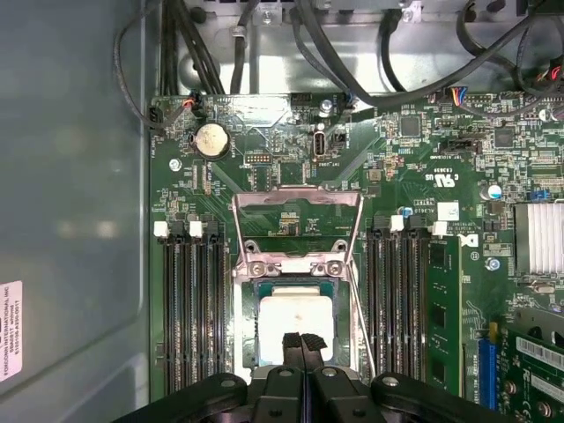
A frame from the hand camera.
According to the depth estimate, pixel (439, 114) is 21.7 cm from the camera.
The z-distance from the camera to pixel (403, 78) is 23.1 cm.
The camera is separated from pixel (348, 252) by 21.0 cm.
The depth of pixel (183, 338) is 21.4 cm.
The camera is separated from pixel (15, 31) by 11.4 cm.
